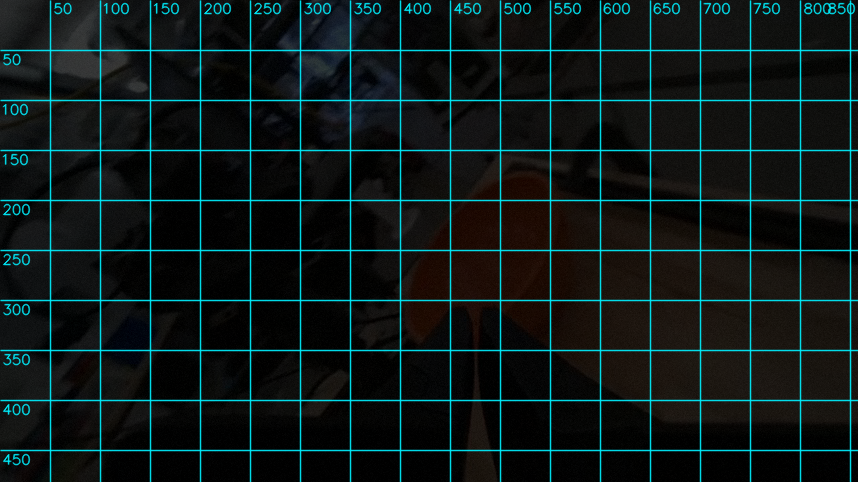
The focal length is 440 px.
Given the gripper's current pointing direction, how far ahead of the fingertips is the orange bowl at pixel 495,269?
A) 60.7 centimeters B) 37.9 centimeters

B) 37.9 centimeters

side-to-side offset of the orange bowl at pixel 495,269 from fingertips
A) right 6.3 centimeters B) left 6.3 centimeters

A) right 6.3 centimeters

